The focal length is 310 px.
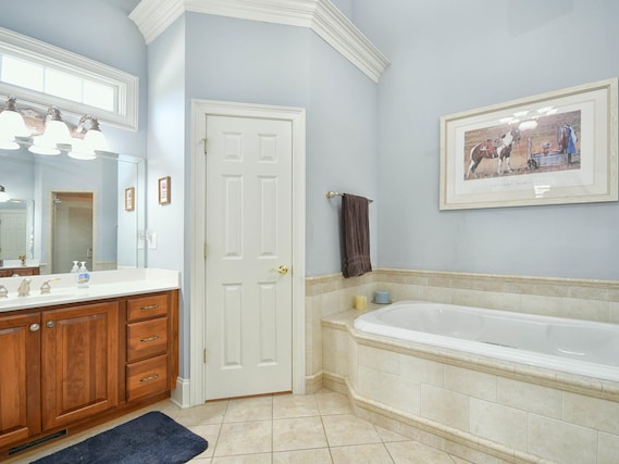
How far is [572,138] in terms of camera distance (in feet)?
7.35

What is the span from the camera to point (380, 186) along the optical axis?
3.19m

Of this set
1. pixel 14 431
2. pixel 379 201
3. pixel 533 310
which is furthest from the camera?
pixel 379 201

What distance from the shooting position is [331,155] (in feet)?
8.62

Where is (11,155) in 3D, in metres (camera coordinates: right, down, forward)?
(-1.95, -0.50, 2.07)

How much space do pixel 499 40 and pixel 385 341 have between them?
2586 mm

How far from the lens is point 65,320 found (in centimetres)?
181

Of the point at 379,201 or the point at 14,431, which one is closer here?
the point at 14,431

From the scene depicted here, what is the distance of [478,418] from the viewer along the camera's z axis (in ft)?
5.33

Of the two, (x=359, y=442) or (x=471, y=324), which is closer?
(x=359, y=442)

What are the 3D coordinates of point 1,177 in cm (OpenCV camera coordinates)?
(-198, -35, 203)

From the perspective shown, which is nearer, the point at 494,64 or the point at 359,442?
the point at 359,442

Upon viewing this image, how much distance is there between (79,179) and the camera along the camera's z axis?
7.75 feet

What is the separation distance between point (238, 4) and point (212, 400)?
113 inches

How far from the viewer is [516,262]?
2479 millimetres

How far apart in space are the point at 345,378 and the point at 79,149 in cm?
262

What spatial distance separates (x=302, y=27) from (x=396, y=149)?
1367 mm

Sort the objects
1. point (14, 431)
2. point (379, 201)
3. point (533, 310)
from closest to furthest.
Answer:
point (14, 431) < point (533, 310) < point (379, 201)

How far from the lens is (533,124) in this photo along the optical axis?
7.82 feet

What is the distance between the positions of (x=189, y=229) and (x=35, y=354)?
1069 millimetres

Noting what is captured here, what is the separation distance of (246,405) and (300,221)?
1.38m

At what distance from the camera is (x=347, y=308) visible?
9.07 feet

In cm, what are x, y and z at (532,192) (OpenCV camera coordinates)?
(172, -30, 239)
